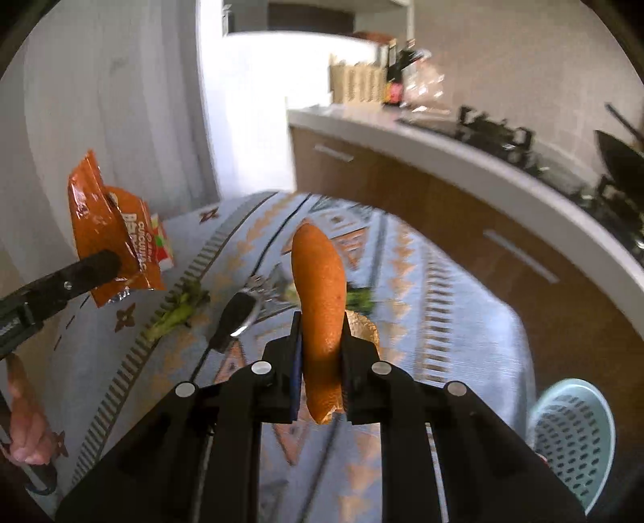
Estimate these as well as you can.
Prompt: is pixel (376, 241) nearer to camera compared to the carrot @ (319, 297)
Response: No

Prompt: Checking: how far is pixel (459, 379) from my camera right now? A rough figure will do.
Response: Pixel (459, 379) sits about 7 inches away.

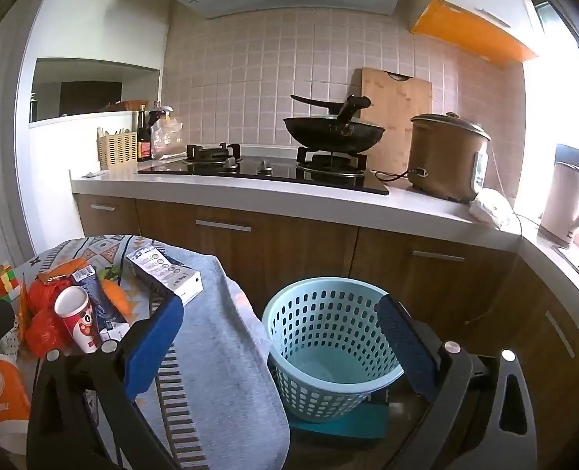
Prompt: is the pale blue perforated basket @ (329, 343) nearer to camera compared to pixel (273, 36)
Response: Yes

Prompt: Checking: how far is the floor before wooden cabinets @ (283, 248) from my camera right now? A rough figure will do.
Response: The floor before wooden cabinets @ (283, 248) sits about 21 inches away.

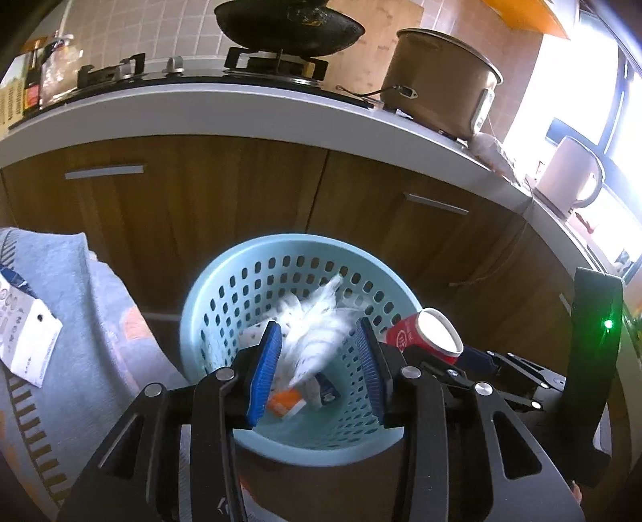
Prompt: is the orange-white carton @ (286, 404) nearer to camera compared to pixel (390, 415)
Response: No

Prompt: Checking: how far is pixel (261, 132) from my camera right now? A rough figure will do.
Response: Pixel (261, 132) sits about 9 inches away.

